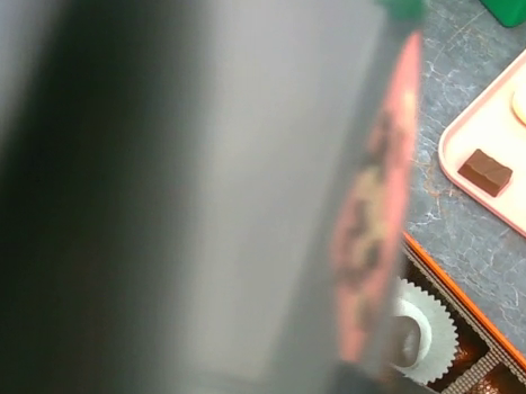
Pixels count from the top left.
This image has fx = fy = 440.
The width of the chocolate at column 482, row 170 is 2.4 centimetres.
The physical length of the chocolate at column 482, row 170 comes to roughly 3.4 centimetres.
